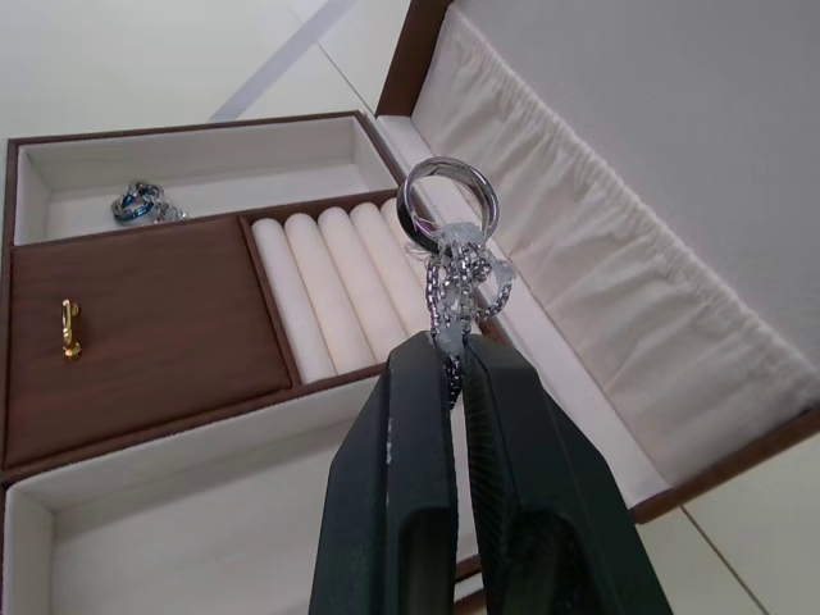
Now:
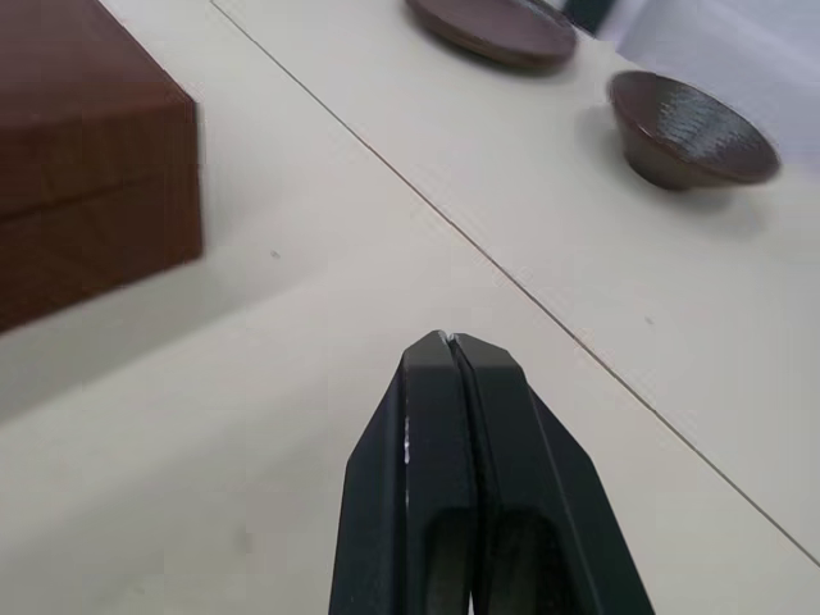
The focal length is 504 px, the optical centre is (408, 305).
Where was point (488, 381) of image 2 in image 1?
on the gripper
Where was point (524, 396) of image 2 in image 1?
on the gripper
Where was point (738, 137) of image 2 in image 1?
out of view
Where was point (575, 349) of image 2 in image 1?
out of view
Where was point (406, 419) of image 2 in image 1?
on the gripper
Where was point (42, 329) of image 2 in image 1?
out of view
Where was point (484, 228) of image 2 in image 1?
out of view
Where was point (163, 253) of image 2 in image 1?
out of view
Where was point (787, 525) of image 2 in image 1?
out of view
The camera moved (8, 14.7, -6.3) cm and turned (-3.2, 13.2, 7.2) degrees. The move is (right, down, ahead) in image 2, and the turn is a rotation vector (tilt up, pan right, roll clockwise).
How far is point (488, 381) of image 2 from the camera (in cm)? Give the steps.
In image 1: it moves with the camera, so can't triangulate
Depth ≈ 7.2 cm
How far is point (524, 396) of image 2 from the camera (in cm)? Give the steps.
In image 1: it moves with the camera, so can't triangulate
Depth ≈ 7.0 cm
